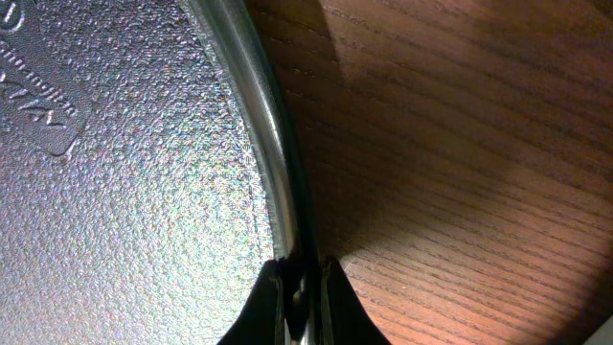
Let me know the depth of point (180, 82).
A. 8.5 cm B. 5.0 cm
A
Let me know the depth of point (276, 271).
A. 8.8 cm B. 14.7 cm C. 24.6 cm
A
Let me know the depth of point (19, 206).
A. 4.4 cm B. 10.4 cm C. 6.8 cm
B
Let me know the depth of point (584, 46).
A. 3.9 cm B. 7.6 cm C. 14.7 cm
B
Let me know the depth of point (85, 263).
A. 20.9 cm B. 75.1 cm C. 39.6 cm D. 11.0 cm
D
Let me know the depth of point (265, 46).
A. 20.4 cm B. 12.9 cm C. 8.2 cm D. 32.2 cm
C
